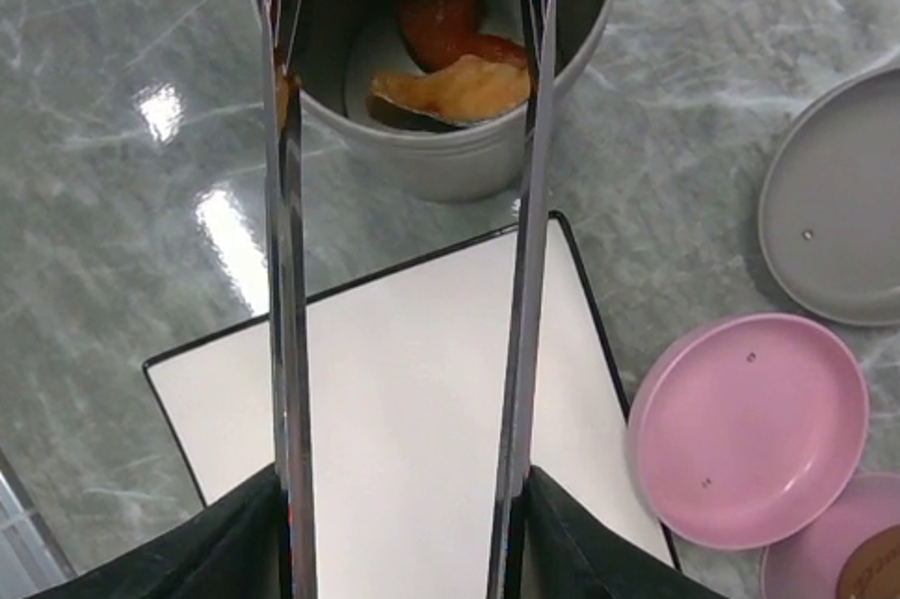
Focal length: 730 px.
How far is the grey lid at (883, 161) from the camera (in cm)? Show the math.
Actual span ≈ 11.0 cm
Edges: (883, 71), (883, 324)
Apparent span = 324 − 71 = 253 px
Distance from the camera = focal length × actual span / apparent span = 730 × 11.0 / 253 = 31.7 cm
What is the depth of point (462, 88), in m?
0.322
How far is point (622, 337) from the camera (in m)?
0.361
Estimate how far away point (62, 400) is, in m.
0.388
